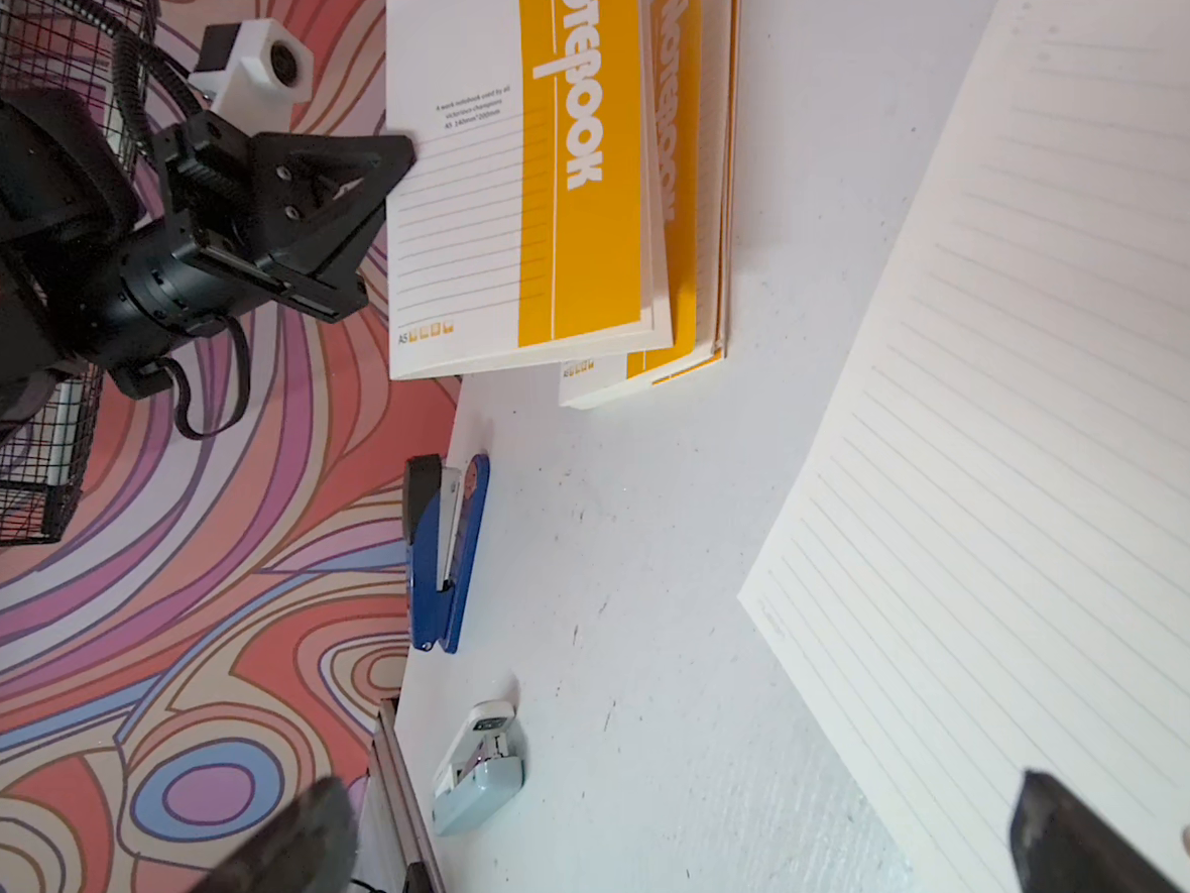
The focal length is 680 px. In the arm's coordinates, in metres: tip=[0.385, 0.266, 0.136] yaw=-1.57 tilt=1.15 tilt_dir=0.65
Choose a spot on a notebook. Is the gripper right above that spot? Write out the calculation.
Notebook: pixel (527, 245)
Going straight down, the gripper lands at: (1093, 770)
Offset right in the image ≈ -0.176 m
Offset up in the image ≈ 0.197 m
Image right, in the arm's axes = (cos(yaw), sin(yaw)) = (cos(-1.57), sin(-1.57)) = (0.001, -1.000)
Image up, in the arm's axes = (-sin(yaw), cos(yaw)) = (1.000, 0.001)
Move = offset right · image right + offset up · image up = -0.176 · (0.001, -1.000) + 0.197 · (1.000, 0.001) = (0.197, 0.176) m
New position = tip + move = (0.385, 0.266) + (0.197, 0.176) = (0.582, 0.442) m
Distance to move = √(0.197² + 0.176²) = 0.264 m
Lined up (within 0.02 m)? 0.264 ≥ 0.02, so no
